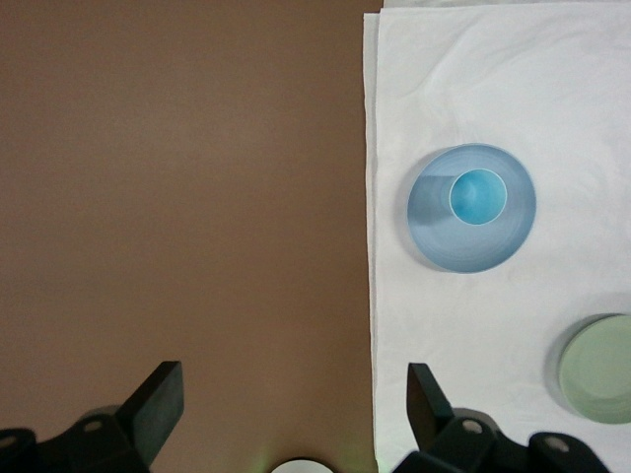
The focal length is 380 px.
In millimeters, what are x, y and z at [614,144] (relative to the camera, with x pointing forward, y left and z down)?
(581, -455, -148)

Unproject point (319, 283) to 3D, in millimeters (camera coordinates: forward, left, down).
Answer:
(626, -2, 70)

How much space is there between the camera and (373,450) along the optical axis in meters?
0.679

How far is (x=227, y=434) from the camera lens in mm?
676

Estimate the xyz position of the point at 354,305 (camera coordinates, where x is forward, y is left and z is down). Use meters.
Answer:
(0.632, -0.059, 0.108)

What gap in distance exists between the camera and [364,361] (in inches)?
25.55

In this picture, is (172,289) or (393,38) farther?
(172,289)

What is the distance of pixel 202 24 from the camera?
0.553 metres

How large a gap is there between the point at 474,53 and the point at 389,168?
0.206 metres

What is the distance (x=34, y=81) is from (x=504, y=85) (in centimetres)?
70.5

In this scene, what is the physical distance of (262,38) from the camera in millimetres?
556

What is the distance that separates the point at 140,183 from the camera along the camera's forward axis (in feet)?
1.962

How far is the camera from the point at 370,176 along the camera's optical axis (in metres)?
0.594

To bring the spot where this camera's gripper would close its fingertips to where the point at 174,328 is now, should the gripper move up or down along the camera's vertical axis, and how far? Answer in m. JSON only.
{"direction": "down", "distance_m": 0.086}

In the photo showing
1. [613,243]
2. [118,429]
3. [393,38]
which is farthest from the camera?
[613,243]

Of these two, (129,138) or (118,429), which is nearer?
(118,429)

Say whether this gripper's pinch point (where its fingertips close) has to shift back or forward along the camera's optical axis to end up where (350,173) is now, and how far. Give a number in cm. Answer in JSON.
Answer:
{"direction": "forward", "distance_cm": 42.9}

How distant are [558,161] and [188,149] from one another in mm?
572

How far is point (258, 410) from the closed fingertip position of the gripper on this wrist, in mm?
562

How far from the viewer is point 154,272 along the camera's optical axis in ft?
2.048

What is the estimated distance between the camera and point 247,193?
0.600m

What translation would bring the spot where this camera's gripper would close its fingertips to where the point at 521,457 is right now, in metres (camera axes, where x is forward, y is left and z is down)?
(-0.066, -0.063, -0.006)

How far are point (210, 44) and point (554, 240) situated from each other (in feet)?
2.013

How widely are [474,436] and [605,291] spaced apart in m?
0.680

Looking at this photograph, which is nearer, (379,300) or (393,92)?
(393,92)

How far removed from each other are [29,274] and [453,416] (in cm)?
72.8

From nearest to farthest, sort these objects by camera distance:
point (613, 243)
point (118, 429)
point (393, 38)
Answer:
point (118, 429)
point (393, 38)
point (613, 243)
